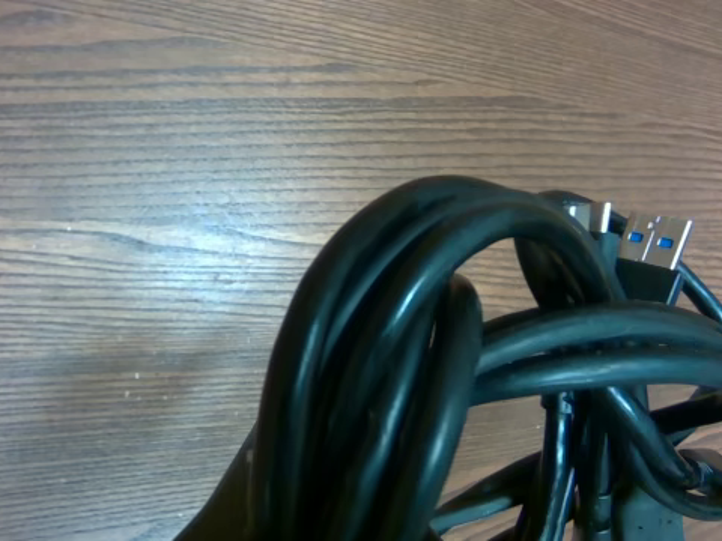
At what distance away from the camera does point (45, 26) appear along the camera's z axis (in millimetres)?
257

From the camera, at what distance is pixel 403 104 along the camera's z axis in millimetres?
354

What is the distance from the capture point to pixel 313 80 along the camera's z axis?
1.067ft

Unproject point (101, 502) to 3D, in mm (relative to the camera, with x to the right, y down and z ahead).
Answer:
(-136, 122, 244)

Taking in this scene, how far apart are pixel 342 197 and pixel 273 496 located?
272 mm

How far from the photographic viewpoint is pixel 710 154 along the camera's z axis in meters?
0.51

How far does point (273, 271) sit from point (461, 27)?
0.25m

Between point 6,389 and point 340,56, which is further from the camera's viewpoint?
point 340,56

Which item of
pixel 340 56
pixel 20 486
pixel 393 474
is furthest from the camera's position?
pixel 340 56

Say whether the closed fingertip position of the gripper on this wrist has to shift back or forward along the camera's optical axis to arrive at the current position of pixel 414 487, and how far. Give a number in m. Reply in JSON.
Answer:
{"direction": "back", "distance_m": 0.032}

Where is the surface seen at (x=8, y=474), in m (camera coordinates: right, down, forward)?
(-0.175, 0.101, 0.228)

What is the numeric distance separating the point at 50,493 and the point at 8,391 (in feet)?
0.18

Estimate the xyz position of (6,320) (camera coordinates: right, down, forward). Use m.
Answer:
(-0.181, 0.026, 0.234)

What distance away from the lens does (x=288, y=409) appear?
0.220 ft

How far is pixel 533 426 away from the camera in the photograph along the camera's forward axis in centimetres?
37.3

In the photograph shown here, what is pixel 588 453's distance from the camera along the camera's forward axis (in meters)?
0.10

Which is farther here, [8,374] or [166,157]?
[166,157]

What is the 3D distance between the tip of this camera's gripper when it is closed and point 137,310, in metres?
0.20

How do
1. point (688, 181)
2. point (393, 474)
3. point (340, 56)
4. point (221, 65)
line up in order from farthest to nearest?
point (688, 181)
point (340, 56)
point (221, 65)
point (393, 474)

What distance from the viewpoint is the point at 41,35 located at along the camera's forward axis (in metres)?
0.26

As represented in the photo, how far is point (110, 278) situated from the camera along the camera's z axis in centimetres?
25.8

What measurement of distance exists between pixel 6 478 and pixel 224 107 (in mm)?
234

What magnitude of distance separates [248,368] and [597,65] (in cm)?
40.2

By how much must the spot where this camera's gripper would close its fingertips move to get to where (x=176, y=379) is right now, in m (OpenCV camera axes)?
(-0.095, 0.027, 0.172)

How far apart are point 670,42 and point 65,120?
1.776ft

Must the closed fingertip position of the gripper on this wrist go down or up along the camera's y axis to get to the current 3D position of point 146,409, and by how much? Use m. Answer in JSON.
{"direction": "down", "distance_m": 0.042}
